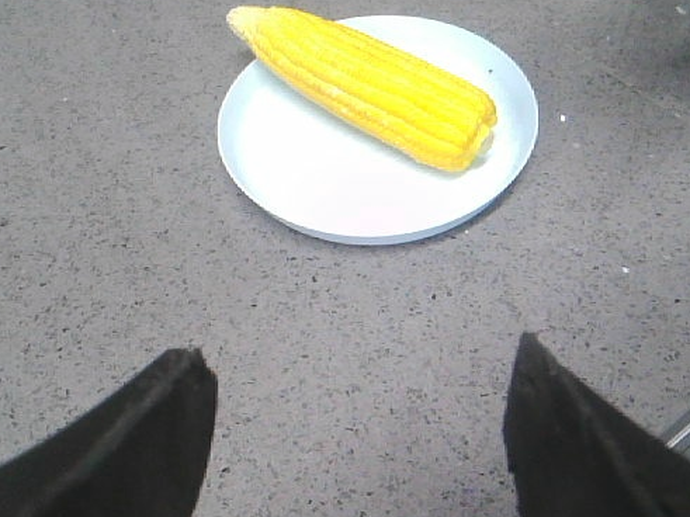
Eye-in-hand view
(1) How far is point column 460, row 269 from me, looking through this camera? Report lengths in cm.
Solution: 35.1cm
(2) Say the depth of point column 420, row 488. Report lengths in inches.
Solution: 11.3in
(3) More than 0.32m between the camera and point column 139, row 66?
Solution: yes
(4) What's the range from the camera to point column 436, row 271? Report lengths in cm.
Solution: 35.1cm
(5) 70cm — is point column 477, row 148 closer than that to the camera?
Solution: yes
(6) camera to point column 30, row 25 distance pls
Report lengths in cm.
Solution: 51.3cm
